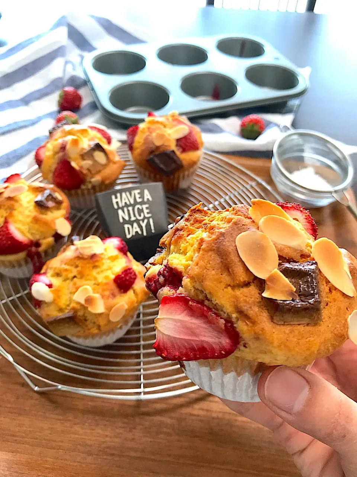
[request] Give me the depth of the sliced strawberry at (193, 331).
[reply] approximately 223 mm
[request] Please check if the sliced strawberry at (193, 331)'s width goes beyond 50 mm.
[reply] no
[request] Edge to edge, how wide is the sliced almond at (282, 231)?
[reply] approximately 11 mm
